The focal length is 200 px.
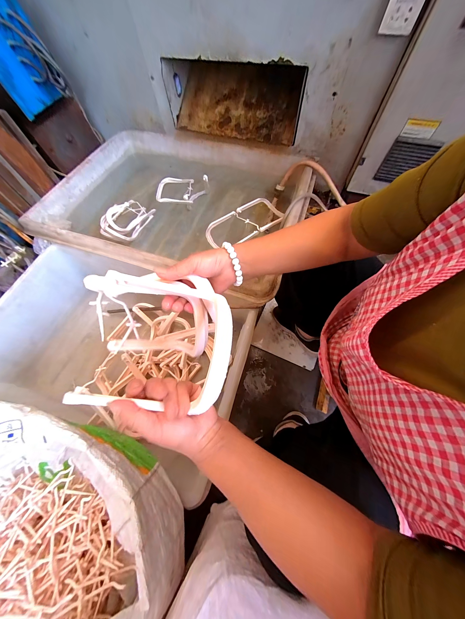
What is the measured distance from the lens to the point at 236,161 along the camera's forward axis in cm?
105.1

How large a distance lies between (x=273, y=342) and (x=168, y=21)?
130.3cm

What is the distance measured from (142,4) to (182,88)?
0.30 m

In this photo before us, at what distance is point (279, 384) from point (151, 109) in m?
1.51

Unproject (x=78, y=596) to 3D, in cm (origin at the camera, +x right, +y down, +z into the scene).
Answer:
(-29.3, 54.6, 37.6)

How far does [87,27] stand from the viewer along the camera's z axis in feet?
2.77

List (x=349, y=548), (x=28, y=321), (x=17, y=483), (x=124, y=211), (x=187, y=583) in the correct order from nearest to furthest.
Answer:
(x=349, y=548), (x=187, y=583), (x=17, y=483), (x=28, y=321), (x=124, y=211)

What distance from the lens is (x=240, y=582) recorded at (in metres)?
0.24

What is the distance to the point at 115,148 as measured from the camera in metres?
1.07

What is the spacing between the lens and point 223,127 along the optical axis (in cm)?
102.8

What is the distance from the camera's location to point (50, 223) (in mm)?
842

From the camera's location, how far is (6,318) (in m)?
0.69

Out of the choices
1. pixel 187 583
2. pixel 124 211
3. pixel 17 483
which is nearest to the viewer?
pixel 187 583

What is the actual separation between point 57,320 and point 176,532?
2.785ft

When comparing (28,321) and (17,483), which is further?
(28,321)

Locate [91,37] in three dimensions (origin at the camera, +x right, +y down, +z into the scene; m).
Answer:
(-0.621, -1.197, 0.872)

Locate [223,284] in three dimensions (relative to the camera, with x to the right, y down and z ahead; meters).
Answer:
(-0.014, -0.041, 0.327)

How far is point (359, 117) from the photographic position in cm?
86.2

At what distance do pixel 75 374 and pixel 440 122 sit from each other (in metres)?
1.65

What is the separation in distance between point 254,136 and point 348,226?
1.00 metres

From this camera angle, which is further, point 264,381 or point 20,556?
point 264,381

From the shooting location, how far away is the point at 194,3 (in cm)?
72.9

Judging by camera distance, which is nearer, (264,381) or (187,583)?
(187,583)
